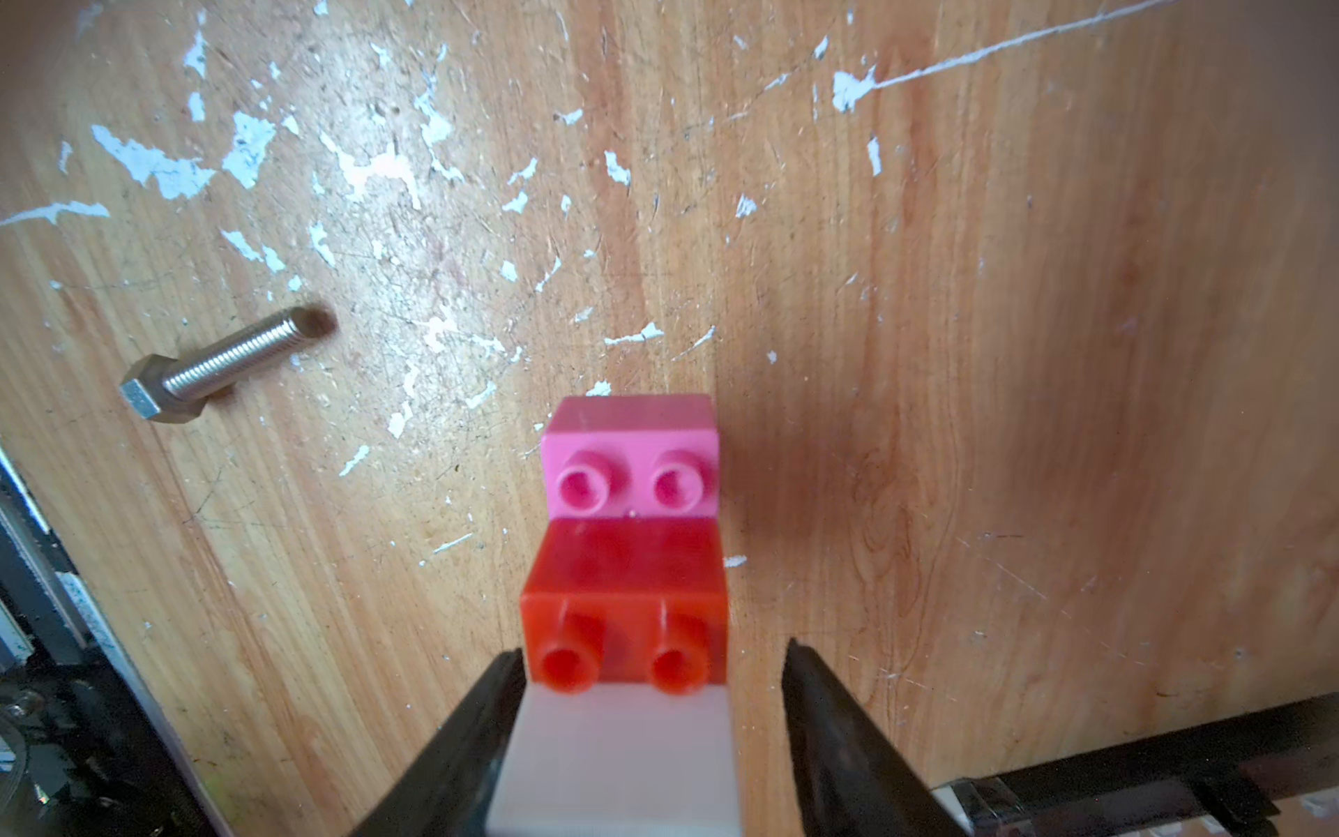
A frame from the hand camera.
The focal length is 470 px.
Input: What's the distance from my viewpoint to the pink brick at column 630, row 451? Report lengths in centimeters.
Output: ~8.4 centimeters
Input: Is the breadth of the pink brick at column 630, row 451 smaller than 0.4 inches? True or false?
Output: False
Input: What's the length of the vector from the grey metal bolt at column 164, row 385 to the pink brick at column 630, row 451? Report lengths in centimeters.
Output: ~19.2 centimeters
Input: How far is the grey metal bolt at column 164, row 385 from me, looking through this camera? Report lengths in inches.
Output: ~6.6 inches
